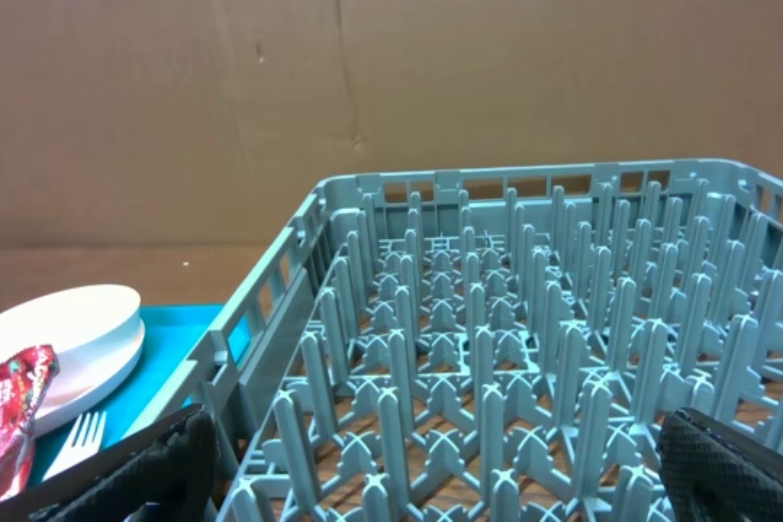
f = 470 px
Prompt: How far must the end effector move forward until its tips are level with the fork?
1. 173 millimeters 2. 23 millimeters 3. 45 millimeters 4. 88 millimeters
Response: 1.

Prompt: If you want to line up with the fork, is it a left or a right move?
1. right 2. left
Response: 2.

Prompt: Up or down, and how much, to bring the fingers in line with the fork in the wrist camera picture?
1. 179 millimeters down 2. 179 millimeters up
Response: 1.

